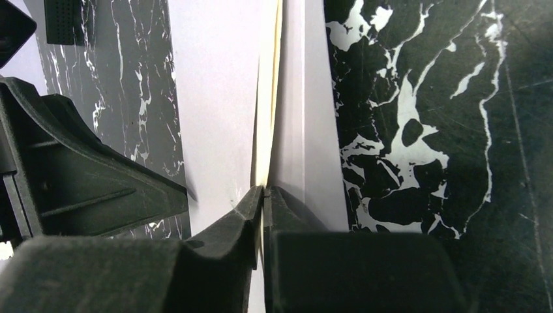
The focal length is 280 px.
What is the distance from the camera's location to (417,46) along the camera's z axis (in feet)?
0.30

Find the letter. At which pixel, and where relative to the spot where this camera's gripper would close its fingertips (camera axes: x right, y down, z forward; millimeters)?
[266,130], offset (3, -32, -9)

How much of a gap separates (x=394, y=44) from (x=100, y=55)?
0.30 meters

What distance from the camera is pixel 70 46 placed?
0.34 meters

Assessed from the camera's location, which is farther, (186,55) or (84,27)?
(84,27)

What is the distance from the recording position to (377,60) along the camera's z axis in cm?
10.2

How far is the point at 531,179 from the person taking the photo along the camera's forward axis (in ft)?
0.26

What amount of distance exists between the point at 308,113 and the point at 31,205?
0.15m

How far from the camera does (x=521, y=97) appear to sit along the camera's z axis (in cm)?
7.8

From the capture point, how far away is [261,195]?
0.421ft

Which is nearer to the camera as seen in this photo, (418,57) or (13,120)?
(418,57)

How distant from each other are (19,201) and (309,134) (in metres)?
0.16

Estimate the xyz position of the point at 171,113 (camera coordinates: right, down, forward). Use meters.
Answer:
(-0.079, -0.035, 0.211)

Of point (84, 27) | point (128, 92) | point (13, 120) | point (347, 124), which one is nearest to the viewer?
point (347, 124)

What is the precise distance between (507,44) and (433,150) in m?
0.04

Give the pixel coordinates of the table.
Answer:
[417, 130]

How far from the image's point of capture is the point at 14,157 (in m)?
0.15

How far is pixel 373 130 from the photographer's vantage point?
0.357ft

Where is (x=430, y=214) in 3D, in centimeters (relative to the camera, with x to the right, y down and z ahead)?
(5.5, 2.0, 10.1)
